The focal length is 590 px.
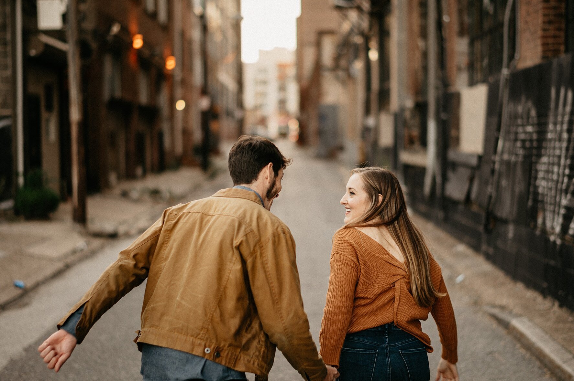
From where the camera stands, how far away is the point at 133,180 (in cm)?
2147

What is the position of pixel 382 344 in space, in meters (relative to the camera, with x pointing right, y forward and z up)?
(0.39, 2.41, -0.63)

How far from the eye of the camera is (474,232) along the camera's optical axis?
929 centimetres

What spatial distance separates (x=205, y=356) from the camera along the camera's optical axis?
2.16m

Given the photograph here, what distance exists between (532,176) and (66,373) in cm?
551

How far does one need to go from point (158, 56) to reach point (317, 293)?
20.2 m

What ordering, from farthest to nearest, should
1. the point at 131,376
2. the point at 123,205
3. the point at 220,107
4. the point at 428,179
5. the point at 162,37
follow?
the point at 220,107 → the point at 162,37 → the point at 123,205 → the point at 428,179 → the point at 131,376

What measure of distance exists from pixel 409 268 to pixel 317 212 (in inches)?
466

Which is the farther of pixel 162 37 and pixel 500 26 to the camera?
pixel 162 37

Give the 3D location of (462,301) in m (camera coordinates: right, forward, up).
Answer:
(2.03, 6.79, -1.29)

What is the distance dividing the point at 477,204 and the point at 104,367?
641 cm

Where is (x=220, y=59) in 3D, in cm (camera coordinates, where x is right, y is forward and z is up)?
(-641, 5726, 1265)

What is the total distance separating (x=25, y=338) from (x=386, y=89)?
55.2 ft

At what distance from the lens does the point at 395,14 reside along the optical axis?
50.3 feet

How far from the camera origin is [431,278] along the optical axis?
258 centimetres

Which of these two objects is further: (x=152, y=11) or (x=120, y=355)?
(x=152, y=11)

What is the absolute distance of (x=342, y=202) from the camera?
8.54 ft

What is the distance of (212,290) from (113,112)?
18.5 metres

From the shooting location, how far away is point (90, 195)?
16.1 meters

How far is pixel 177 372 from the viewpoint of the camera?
2172 millimetres

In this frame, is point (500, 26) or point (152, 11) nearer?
point (500, 26)

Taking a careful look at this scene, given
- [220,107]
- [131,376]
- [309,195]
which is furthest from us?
[220,107]

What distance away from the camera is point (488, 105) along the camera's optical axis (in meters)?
8.91
